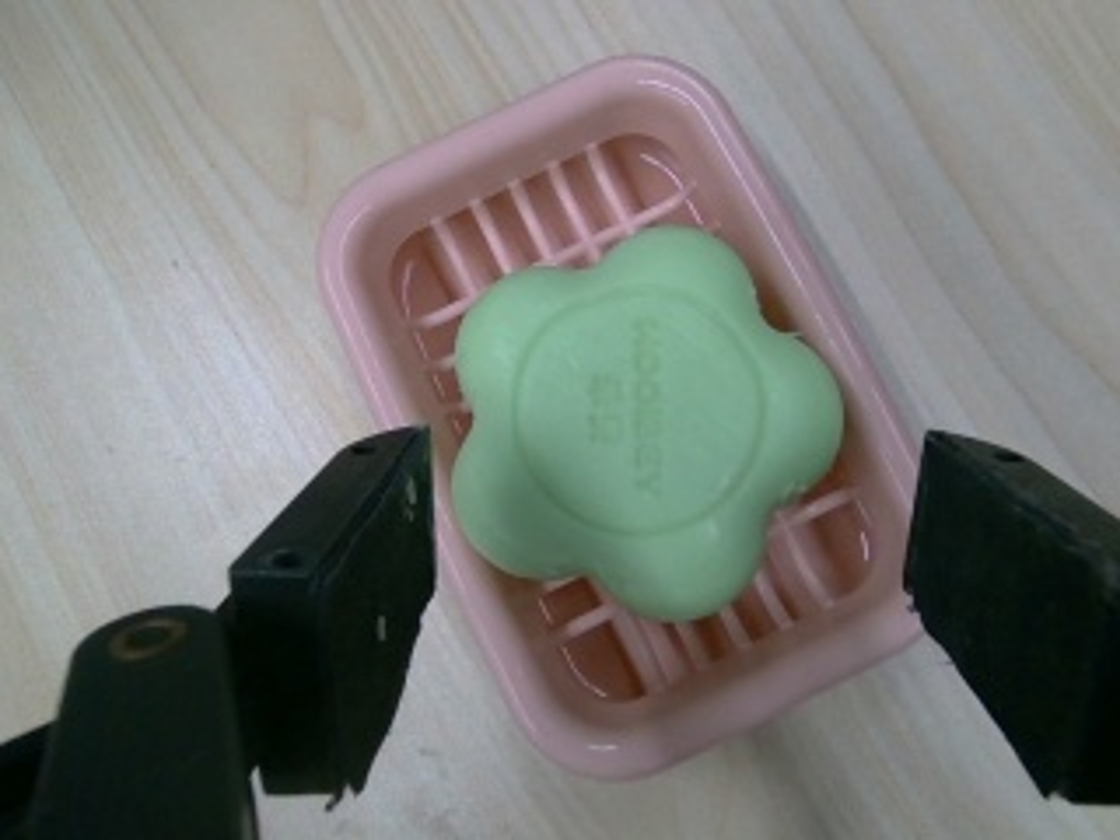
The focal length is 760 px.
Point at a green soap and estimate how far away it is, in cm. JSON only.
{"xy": [656, 411], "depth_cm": 11.7}
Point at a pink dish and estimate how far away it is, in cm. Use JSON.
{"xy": [617, 155], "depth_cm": 15.5}
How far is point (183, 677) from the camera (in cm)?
6.0
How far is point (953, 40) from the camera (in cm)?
17.8
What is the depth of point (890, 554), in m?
0.139
